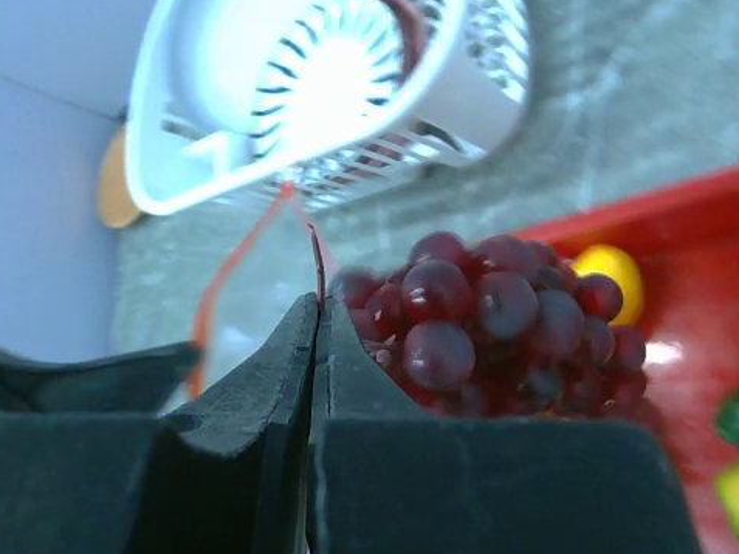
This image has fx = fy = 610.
the spot at pixel 524,223 depth - 50 cm.
nearer the camera, the spot at pixel 138,367 or the spot at pixel 104,53 - The spot at pixel 138,367.
the spot at pixel 161,389 observed depth - 34 cm.
estimated 3D distance, the spot at pixel 524,223 to the spot at pixel 355,356 - 42 cm.
